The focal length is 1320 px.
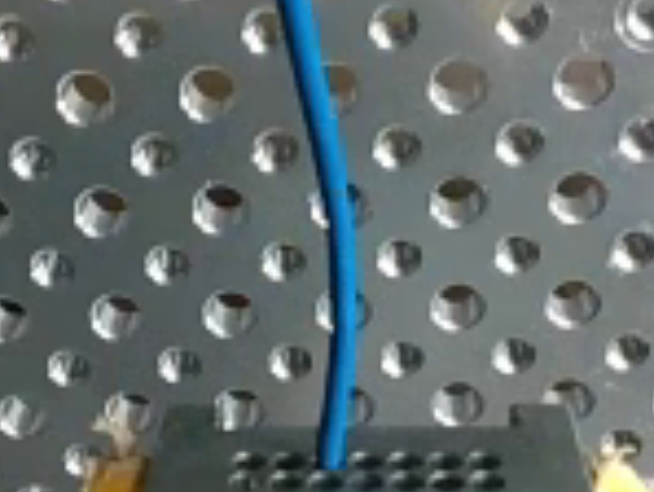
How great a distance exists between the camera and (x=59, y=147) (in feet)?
0.719

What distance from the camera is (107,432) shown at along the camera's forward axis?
240 millimetres

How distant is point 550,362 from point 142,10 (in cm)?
9.3

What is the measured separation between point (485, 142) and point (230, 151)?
42mm

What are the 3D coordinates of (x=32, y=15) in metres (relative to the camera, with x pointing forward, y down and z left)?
(0.210, -0.036, 0.046)

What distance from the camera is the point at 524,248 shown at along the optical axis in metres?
0.229

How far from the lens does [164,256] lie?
0.231m

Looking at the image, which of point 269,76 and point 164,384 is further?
point 164,384

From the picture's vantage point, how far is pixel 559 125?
0.216 meters

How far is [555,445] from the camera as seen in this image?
0.402 ft

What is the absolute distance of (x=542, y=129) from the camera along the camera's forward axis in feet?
0.709

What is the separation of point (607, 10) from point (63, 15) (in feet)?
0.278

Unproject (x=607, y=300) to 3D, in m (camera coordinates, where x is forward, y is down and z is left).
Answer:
(0.229, 0.010, -0.049)

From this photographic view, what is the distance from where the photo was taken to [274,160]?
0.222 metres

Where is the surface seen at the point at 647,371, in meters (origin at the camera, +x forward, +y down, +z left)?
(0.235, 0.022, -0.057)

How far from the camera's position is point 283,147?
0.221 m

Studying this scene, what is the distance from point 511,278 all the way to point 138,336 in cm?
6.7

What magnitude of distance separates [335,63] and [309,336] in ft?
0.164
